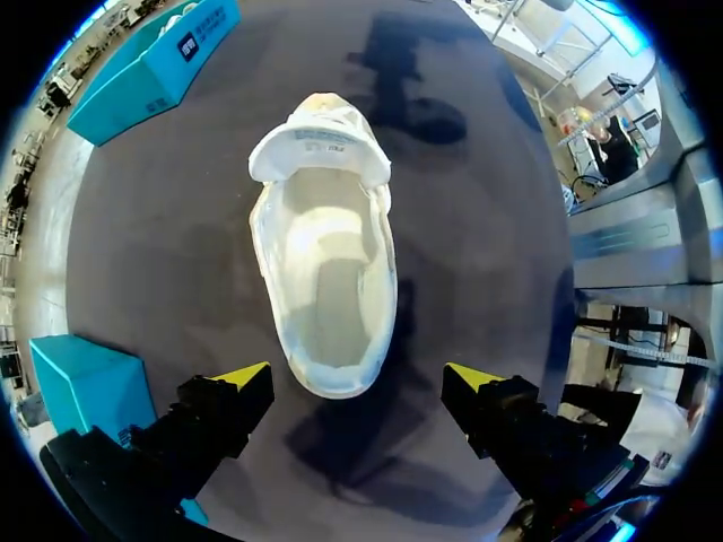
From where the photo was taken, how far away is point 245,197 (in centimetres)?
23.8

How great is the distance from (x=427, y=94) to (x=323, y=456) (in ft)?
1.67

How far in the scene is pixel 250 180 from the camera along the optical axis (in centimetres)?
24.0

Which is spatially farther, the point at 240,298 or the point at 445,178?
the point at 445,178

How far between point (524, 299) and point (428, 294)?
14.2cm

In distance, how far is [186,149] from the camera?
235 mm

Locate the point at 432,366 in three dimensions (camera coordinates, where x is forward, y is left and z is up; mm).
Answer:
(242, -80, -99)

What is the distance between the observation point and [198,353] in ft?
0.73

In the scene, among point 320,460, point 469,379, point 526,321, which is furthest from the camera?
point 526,321

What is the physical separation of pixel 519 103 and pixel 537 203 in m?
0.22

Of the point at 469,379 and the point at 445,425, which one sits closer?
the point at 469,379

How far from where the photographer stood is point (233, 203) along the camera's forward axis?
0.24 m

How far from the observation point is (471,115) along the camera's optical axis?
0.880 feet

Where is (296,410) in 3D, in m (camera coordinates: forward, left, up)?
(0.229, 0.070, -0.149)

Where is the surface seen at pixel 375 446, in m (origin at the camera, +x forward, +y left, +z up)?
(0.232, -0.019, -0.203)

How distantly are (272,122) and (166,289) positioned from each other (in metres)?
0.25

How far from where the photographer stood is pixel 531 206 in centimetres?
26.6

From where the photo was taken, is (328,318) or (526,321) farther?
(526,321)

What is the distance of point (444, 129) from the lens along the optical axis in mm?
262

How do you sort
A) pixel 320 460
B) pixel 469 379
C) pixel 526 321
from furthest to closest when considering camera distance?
pixel 526 321 > pixel 320 460 > pixel 469 379

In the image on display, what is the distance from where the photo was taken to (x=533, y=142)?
0.28 metres

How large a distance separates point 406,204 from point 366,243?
0.06 meters

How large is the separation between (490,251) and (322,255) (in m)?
0.20
